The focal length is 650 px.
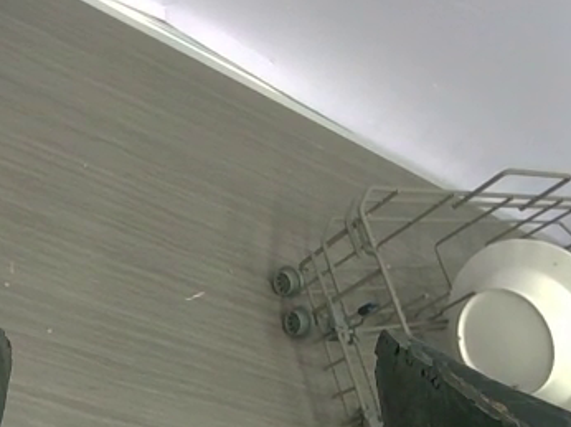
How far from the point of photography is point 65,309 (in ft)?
1.849

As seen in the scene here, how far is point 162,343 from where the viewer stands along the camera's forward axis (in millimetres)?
605

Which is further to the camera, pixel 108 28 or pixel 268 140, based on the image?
pixel 268 140

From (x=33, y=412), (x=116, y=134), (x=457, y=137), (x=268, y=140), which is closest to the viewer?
(x=33, y=412)

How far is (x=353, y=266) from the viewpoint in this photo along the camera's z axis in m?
0.812

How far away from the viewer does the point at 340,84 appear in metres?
0.918

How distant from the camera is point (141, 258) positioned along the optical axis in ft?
2.094

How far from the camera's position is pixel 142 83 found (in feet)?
2.475

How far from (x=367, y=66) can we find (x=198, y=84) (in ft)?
0.757

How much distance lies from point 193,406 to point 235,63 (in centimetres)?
47.0

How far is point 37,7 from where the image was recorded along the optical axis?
2.356 feet

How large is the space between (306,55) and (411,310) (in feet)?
1.176

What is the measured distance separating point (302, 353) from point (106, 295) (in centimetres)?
22.7

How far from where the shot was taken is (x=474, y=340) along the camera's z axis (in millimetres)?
726

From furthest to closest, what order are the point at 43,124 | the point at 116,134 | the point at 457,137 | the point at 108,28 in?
the point at 457,137 → the point at 108,28 → the point at 116,134 → the point at 43,124

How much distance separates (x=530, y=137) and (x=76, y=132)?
0.647 metres

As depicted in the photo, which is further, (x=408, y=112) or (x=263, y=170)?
(x=408, y=112)

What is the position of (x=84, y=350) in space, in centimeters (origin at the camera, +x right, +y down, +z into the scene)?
(-17.9, 12.2, 55.5)

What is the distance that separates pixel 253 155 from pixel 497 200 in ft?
1.530

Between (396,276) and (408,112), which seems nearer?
(396,276)

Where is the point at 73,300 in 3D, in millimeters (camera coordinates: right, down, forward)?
(-194, 80, 572)

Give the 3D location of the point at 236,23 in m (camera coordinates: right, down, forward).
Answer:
(-0.064, -0.240, 0.842)

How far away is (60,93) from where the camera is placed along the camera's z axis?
67.8 cm
